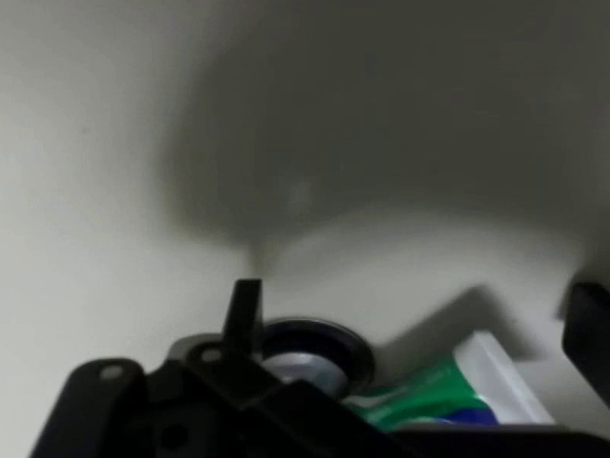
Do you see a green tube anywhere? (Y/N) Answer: Y
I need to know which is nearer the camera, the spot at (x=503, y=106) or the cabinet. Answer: Not visible
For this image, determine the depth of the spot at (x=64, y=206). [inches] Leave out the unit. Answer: 6.1
